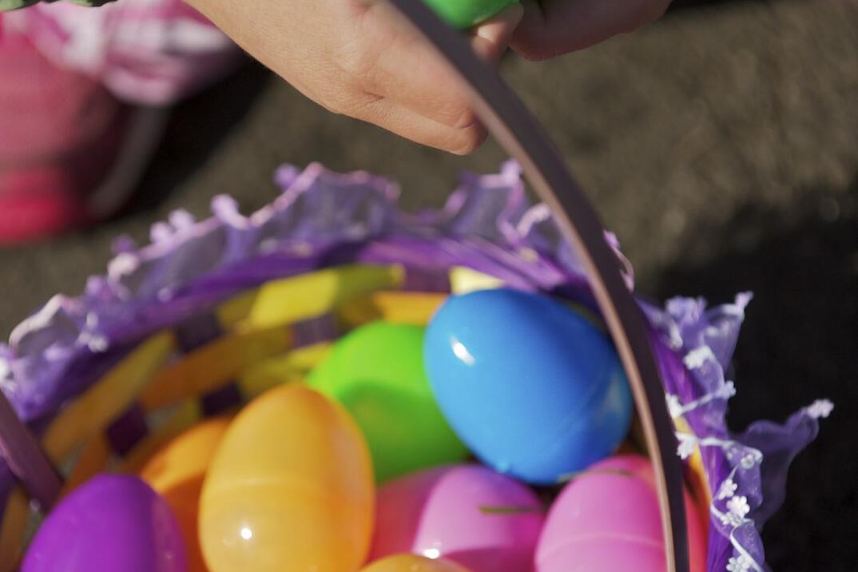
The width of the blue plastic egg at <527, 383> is 0.045 m.
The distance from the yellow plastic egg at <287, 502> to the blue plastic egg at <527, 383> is 0.070 m.
